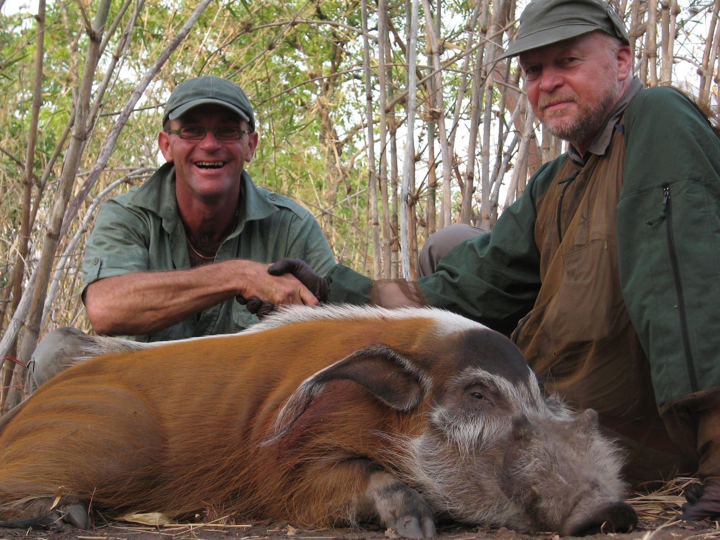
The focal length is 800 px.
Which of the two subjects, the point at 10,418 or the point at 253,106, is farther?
the point at 253,106

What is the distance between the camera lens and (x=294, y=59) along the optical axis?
30.2ft

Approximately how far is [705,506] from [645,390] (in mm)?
696

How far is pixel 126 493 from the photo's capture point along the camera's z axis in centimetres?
300

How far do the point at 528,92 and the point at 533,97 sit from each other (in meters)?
0.04

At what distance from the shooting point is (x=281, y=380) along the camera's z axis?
309 cm

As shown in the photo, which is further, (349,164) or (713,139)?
(349,164)

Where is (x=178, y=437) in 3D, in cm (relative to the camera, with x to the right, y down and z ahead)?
(-70, 64, 305)

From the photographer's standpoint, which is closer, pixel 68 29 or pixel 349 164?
pixel 68 29

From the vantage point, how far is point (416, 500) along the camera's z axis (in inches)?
102

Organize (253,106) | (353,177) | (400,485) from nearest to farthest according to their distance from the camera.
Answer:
(400,485) → (253,106) → (353,177)

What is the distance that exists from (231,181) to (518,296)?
166cm

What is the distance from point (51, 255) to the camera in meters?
4.07

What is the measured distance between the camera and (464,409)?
2.86 metres

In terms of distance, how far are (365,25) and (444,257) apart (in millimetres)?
1721

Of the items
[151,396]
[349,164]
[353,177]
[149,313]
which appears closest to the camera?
[151,396]

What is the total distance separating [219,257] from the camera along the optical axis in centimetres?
449

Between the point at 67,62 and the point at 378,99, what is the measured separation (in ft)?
13.1

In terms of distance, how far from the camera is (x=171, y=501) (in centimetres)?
305

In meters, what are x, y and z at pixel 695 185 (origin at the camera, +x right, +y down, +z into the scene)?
(1.12, -0.28, 2.72)

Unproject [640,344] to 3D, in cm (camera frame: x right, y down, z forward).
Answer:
(107, 28, 309)

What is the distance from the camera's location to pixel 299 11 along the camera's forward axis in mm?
5504

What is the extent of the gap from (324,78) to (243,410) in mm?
2791
